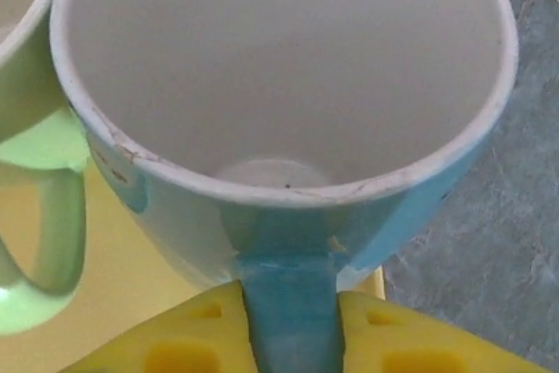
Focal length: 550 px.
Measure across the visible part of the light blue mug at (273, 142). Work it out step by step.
Actual size ≈ 7.0 cm
Endpoints: (50, 34), (429, 219)
Apparent size = √((429 - 50)² + (219 - 34)²) = 422 px
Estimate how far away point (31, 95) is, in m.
0.104
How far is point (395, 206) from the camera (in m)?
0.081
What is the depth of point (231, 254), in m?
0.087
